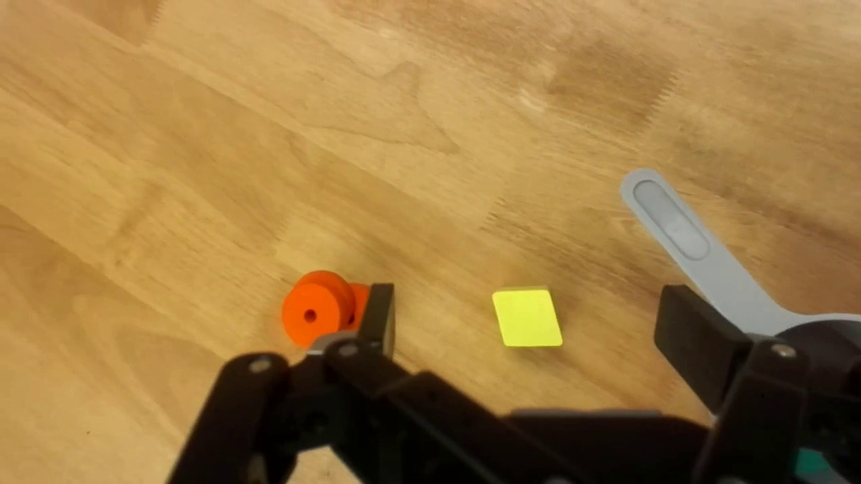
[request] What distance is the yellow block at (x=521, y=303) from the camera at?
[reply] 0.247 m.
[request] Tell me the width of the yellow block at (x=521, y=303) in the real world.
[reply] 0.028 m.
